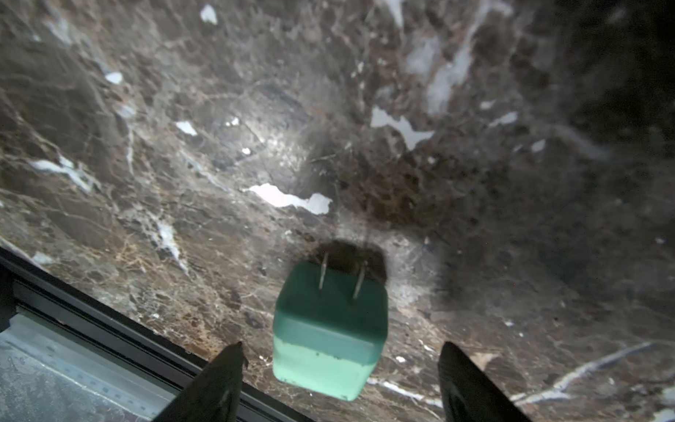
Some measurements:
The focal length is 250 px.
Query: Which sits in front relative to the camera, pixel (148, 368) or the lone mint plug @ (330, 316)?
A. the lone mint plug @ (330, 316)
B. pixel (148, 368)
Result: A
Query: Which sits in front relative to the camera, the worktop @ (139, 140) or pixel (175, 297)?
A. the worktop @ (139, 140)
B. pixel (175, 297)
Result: A
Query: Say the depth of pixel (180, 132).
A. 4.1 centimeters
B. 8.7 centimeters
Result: B
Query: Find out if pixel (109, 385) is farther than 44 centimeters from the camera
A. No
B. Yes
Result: A
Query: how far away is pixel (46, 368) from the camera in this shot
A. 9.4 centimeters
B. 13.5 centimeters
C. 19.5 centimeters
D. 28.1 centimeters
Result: C
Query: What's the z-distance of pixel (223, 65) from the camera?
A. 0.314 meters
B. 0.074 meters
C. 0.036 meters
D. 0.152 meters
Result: B
